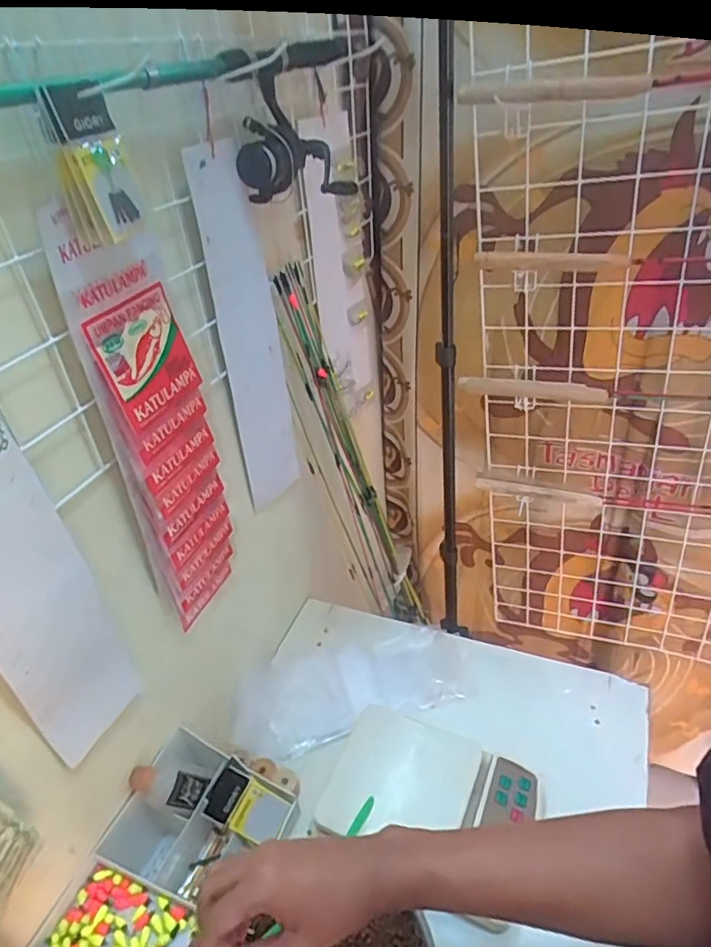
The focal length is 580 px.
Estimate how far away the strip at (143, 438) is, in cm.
55.0
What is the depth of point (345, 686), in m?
0.772
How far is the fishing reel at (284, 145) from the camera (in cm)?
60.1
